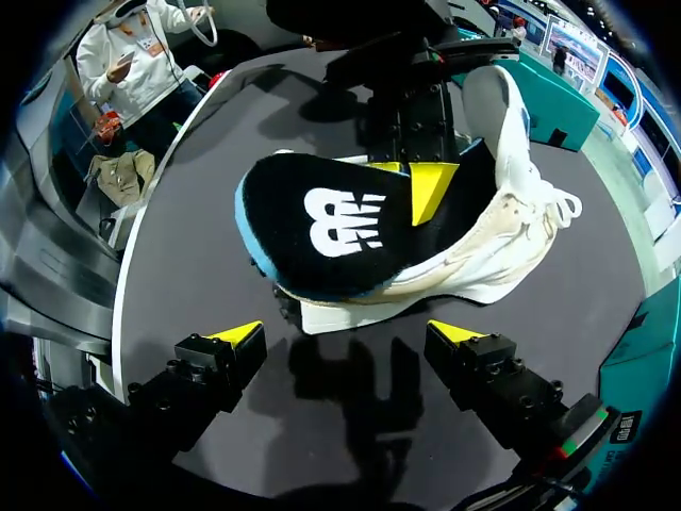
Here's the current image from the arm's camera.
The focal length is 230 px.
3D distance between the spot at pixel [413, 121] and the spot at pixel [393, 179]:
34 millimetres
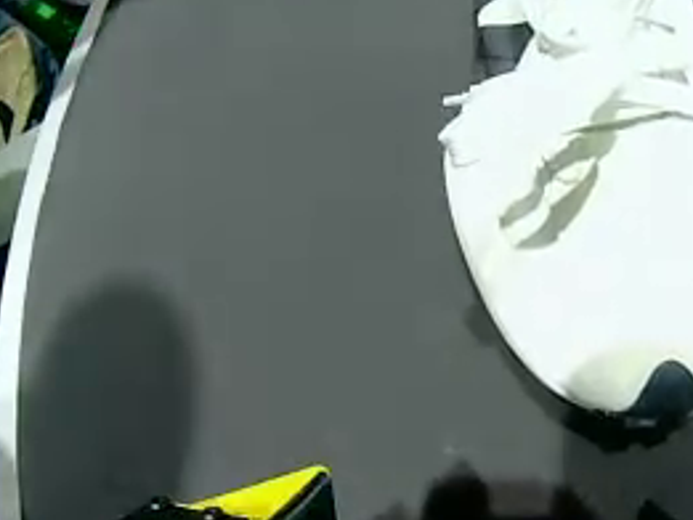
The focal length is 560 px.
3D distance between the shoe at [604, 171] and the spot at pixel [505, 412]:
96 millimetres
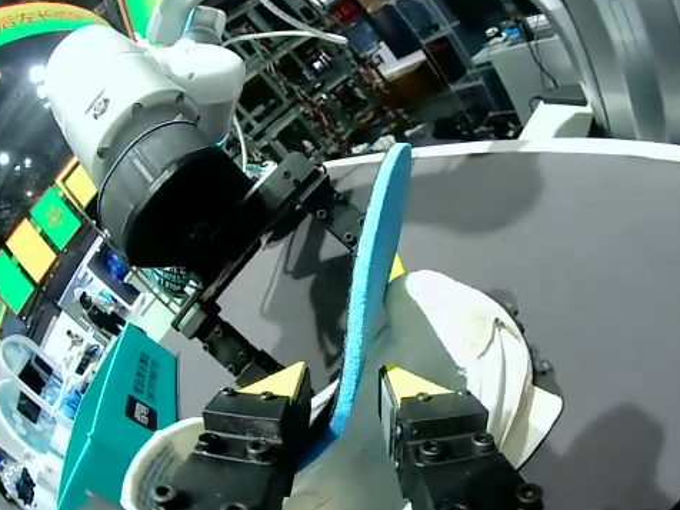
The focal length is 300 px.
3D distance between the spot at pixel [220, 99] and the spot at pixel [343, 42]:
278 millimetres
